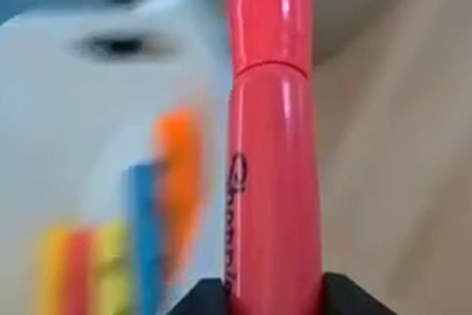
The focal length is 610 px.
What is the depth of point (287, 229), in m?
0.098
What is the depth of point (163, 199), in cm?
25.6
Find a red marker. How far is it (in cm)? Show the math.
Location: (270, 164)
Edges: (227, 251), (321, 251)
Apparent span = 321 - 227 = 94 px
Real span ≈ 1.5 cm
Distance from the camera = focal length * real span / apparent span = 610 * 1.5 / 94 = 9.7 cm
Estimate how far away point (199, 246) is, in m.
0.194
